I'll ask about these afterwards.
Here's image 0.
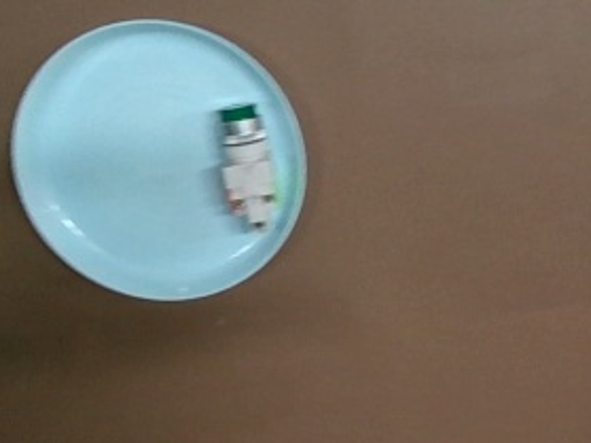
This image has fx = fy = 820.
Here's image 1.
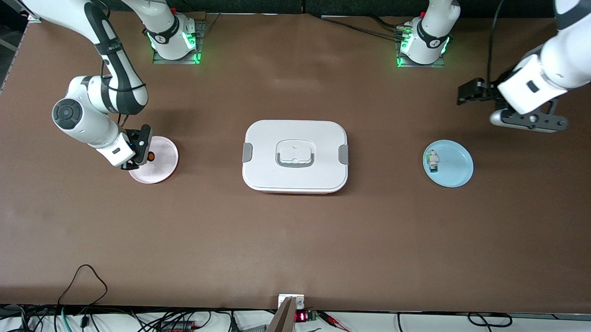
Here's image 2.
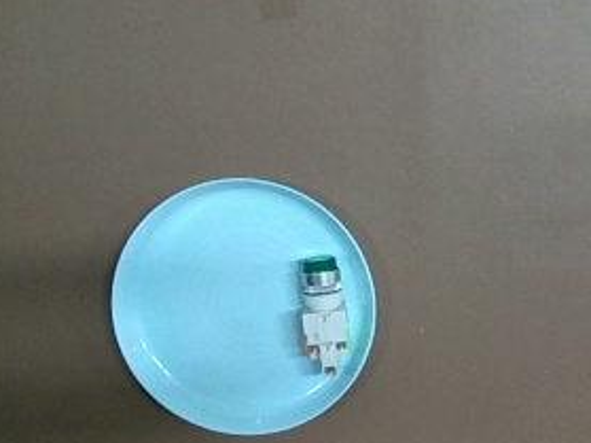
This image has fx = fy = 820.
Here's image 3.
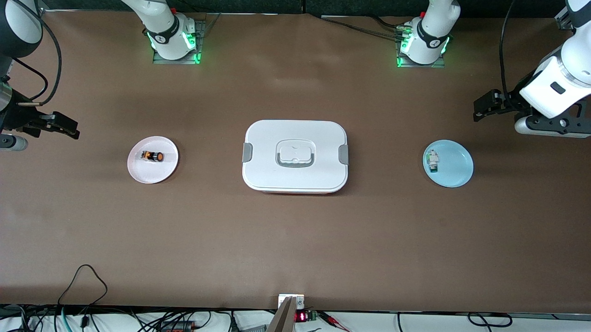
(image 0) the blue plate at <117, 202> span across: 18.9 centimetres
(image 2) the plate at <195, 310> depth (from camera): 58.4 centimetres
